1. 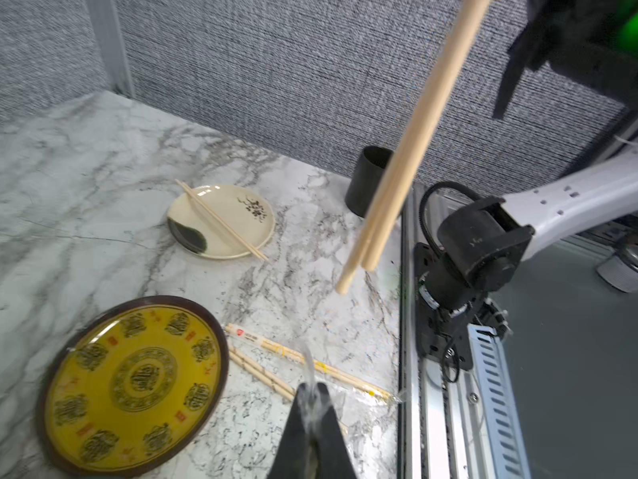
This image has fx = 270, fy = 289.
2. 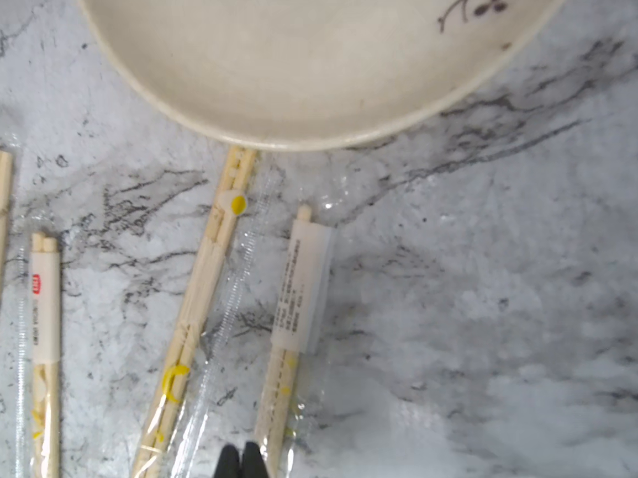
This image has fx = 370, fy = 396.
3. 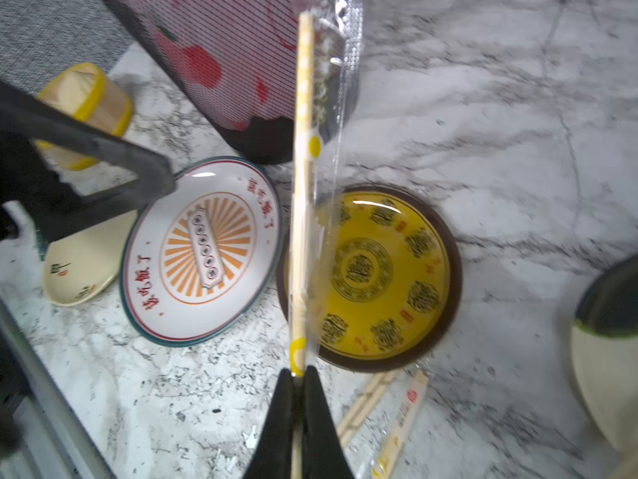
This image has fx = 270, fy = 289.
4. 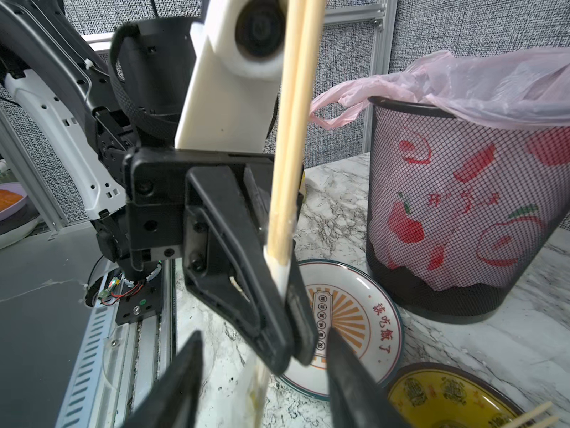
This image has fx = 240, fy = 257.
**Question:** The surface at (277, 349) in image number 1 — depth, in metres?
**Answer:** Approx. 0.287 metres

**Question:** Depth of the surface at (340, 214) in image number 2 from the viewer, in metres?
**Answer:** Approx. 0.124 metres

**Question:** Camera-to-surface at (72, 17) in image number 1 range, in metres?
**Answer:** Approx. 0.499 metres

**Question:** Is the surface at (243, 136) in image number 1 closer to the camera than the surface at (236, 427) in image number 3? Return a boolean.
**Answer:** False

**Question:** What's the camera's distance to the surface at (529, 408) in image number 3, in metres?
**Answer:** Approx. 0.189 metres

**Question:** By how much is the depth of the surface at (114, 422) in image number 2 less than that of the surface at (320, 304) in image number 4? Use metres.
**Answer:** 0.258 metres

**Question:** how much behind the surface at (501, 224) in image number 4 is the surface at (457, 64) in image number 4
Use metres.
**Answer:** Approx. 0.063 metres

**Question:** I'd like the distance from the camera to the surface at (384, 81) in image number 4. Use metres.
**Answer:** Approx. 0.262 metres

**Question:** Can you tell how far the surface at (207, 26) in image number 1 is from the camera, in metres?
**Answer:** Approx. 0.523 metres

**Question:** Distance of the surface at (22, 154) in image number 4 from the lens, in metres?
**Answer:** Approx. 0.519 metres

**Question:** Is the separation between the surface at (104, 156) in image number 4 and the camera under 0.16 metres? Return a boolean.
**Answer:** False

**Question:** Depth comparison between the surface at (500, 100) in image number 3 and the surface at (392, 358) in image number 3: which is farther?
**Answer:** The surface at (500, 100) in image number 3

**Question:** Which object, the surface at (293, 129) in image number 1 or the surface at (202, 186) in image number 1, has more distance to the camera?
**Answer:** The surface at (293, 129) in image number 1

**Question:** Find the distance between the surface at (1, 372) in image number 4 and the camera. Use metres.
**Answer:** Approx. 0.310 metres

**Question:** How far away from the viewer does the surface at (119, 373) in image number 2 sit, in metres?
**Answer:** Approx. 0.122 metres

